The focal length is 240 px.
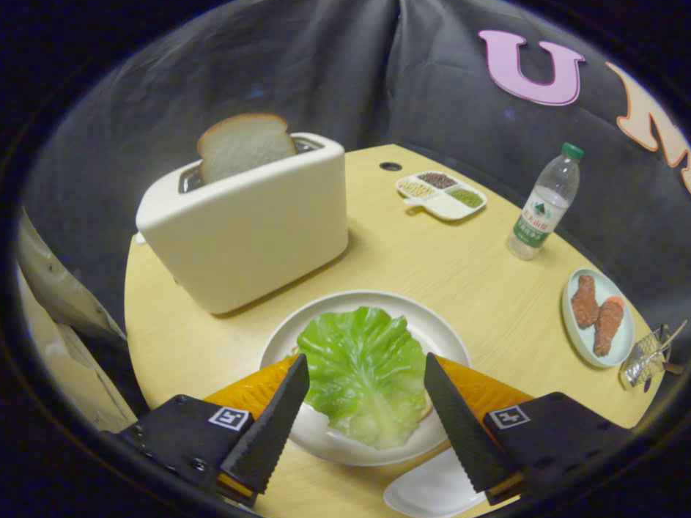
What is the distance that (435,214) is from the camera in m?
0.362

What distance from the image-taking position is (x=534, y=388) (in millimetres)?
168

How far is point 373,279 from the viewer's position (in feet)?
0.951

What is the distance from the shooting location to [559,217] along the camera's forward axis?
0.226m

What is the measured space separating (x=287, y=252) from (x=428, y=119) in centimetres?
60.6

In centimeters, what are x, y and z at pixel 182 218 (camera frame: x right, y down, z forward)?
(-12.8, -3.7, 15.3)

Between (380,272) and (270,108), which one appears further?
(270,108)

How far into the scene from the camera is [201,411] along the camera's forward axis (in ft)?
0.196

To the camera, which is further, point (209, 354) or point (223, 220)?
point (209, 354)

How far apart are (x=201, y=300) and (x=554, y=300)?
1.520 feet

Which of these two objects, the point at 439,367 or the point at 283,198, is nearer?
the point at 439,367

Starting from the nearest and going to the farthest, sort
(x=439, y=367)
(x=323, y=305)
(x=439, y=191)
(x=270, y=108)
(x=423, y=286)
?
(x=439, y=367) → (x=323, y=305) → (x=423, y=286) → (x=439, y=191) → (x=270, y=108)

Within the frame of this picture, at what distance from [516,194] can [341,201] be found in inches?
19.68

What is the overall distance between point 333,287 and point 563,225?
53.9cm

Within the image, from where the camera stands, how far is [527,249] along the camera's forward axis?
28.9cm

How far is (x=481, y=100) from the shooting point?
0.376 m

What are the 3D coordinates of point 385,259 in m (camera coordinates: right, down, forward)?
(0.053, 0.001, 0.312)

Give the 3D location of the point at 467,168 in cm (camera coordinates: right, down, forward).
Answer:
(32.4, -28.9, 55.1)

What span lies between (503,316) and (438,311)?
0.090 meters

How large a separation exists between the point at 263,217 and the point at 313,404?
18.0cm

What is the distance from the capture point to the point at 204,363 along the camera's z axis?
8.49 inches

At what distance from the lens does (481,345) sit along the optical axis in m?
0.219

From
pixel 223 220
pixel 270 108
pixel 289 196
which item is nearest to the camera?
pixel 223 220
